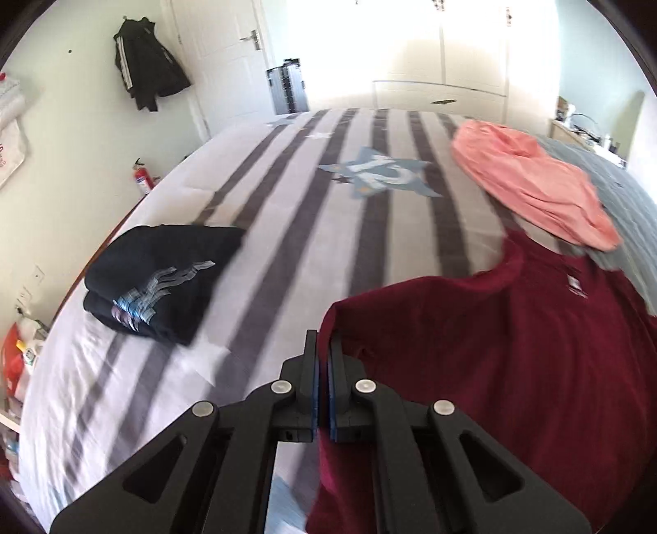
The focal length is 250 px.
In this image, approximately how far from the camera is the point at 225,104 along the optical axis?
1.810 meters

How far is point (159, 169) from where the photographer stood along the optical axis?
5.575ft

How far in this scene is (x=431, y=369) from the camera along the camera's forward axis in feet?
0.507

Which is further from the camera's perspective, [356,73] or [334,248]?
[356,73]

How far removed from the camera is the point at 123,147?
1289 mm

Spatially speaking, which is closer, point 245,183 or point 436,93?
point 245,183

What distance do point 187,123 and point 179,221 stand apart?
2.172 meters

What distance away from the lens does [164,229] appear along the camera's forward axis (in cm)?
33.7

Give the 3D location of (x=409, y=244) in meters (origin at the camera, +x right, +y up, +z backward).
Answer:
(0.107, 0.030, -0.294)

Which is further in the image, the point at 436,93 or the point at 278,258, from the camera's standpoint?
the point at 436,93

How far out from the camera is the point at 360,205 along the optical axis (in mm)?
361

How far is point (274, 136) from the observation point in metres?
0.640

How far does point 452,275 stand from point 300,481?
250 millimetres

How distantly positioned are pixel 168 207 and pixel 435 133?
2.169ft

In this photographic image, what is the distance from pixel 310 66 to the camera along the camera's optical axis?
3.505ft

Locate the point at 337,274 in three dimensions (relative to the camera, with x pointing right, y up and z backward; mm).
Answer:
(17, -6, -282)

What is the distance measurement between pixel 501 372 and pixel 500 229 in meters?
0.223
